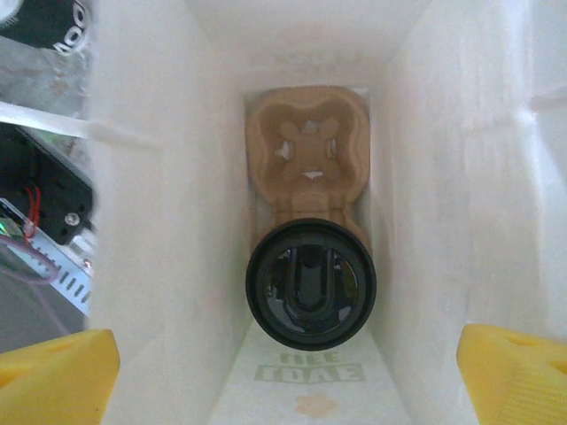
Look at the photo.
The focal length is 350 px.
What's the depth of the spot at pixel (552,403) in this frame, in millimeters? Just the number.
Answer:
63
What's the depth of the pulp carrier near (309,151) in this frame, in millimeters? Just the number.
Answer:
335
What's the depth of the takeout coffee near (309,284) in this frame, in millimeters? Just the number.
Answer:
221
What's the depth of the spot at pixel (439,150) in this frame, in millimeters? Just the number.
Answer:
154
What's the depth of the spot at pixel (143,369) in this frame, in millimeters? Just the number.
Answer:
125
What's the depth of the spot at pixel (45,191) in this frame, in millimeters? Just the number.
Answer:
373
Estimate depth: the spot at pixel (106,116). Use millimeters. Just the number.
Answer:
102
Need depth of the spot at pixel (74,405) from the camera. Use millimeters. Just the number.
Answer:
77
